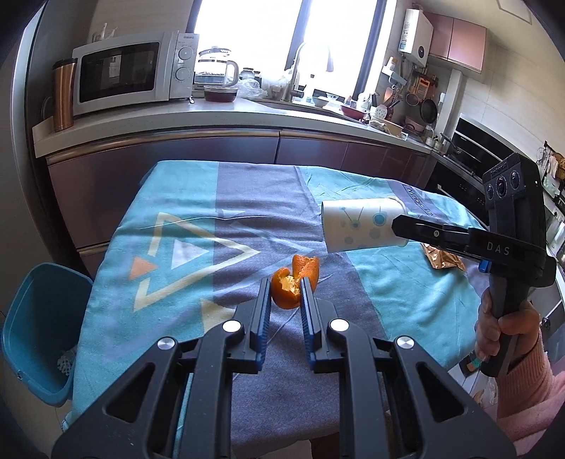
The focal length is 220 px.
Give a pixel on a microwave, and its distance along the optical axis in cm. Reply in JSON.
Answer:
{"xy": [134, 71], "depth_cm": 40.4}

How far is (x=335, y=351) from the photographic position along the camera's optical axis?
0.228 feet

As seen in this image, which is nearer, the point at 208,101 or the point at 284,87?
the point at 208,101

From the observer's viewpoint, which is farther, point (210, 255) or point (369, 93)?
point (369, 93)

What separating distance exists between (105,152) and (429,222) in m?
0.638

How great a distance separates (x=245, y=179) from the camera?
380 millimetres

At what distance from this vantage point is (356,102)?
1470 mm

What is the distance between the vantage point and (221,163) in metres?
0.412

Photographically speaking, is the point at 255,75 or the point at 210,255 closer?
the point at 210,255

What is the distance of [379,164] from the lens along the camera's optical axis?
3.399ft

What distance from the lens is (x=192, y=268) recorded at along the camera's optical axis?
207 millimetres

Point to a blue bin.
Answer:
(39, 332)

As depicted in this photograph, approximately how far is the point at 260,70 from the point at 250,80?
0.436 feet

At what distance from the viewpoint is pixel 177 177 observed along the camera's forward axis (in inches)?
13.40

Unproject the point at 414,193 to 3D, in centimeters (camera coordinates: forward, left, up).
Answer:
(53.5, -37.3, 10.1)

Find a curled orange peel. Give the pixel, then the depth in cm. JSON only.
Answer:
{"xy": [295, 282], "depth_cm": 12.0}

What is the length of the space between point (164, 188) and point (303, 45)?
110.4cm

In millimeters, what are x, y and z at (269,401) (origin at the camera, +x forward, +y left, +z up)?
(125, 11, -130)

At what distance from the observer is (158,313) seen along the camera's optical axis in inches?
6.16

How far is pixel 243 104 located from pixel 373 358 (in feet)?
2.656
